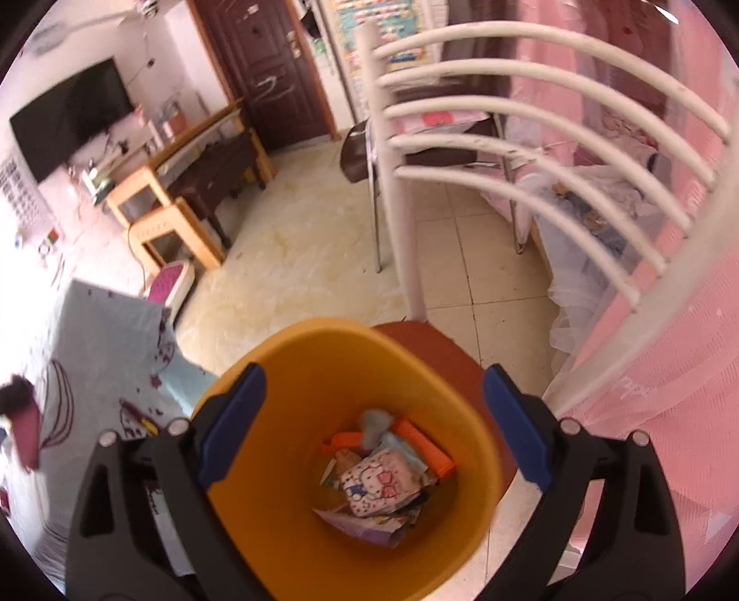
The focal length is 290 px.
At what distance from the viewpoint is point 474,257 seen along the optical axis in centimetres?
105.7

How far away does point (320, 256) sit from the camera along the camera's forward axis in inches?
51.13

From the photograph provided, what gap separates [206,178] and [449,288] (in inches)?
54.12

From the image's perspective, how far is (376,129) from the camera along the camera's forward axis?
27.0cm

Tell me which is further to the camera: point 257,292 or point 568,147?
point 257,292

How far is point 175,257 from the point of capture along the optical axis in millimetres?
1675

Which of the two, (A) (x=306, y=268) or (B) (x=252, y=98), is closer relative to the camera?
(A) (x=306, y=268)

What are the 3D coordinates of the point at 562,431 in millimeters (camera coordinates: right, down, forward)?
(57, 40, 65)

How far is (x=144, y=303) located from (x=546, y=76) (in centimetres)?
63.1

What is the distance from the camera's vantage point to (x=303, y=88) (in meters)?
1.933

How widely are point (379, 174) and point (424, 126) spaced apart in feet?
1.735

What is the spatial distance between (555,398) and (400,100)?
78.3 cm

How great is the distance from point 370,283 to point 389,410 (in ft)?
2.639

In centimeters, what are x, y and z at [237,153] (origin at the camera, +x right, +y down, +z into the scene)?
(-87.2, -95.2, 155.1)

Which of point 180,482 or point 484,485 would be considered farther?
point 484,485

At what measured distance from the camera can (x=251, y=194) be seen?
6.466ft

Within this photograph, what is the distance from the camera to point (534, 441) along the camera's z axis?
67mm

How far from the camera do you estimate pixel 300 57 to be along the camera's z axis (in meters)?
1.691

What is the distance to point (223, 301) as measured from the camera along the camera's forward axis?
1.286 metres

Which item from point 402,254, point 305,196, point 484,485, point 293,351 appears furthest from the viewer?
point 305,196

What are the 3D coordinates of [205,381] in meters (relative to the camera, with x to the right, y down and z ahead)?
(-0.350, 0.173, 0.520)

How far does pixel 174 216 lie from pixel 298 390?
1.425 metres

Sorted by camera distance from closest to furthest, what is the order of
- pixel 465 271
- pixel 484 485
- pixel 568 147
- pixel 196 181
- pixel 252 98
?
pixel 484 485, pixel 568 147, pixel 465 271, pixel 196 181, pixel 252 98
